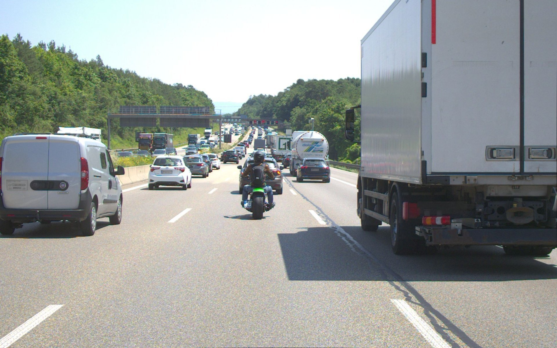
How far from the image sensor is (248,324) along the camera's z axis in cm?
907

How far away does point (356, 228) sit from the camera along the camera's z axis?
69.0 feet

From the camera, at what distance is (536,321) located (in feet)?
30.5

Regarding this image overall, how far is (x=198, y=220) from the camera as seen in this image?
907 inches

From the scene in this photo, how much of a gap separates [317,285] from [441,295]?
154 centimetres

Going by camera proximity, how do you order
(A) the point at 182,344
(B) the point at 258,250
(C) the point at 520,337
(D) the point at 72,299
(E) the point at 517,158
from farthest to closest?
(B) the point at 258,250
(E) the point at 517,158
(D) the point at 72,299
(C) the point at 520,337
(A) the point at 182,344

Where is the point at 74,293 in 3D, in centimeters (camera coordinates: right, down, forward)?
(-221, 134, 1088)

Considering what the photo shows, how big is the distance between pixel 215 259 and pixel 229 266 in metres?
0.91

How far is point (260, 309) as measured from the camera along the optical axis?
998 cm

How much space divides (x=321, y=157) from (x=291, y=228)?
1474 inches

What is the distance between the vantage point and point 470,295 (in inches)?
439

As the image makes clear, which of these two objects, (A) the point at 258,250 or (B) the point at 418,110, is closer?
(B) the point at 418,110

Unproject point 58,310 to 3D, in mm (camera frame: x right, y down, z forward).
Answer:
(-2147, 1367, 9791)

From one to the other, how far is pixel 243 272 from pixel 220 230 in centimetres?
725

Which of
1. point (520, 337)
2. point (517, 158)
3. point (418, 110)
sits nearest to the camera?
point (520, 337)

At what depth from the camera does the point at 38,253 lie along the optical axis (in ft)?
49.6

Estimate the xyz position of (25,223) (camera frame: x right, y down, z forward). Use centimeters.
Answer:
(-446, 93, 1765)

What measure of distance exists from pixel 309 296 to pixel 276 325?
1997mm

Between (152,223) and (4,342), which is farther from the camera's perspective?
(152,223)

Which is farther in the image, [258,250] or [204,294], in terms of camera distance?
[258,250]

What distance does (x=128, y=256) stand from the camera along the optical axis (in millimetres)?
14918

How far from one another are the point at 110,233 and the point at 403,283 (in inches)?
327

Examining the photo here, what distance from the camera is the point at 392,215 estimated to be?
59.3 ft
